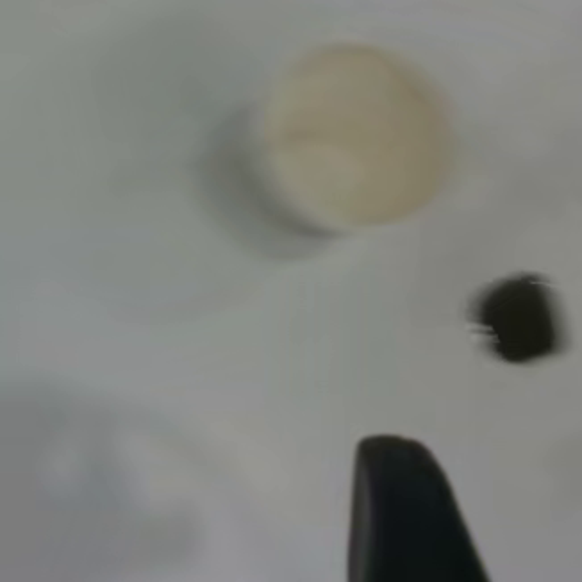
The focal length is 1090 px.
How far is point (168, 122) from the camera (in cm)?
60.4
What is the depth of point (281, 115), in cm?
58.3
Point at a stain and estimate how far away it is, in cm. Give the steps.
Location: (515, 318)
Opposite edges: (504, 279), (531, 360)
Span in pixels = √((531 - 504)² + (360 - 279)²) = 85 px
True span ≈ 4.6 cm
Distance = focal length · true span / span in pixels = 1090 · 4.6 / 85 = 59.0 cm
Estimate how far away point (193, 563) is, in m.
0.571
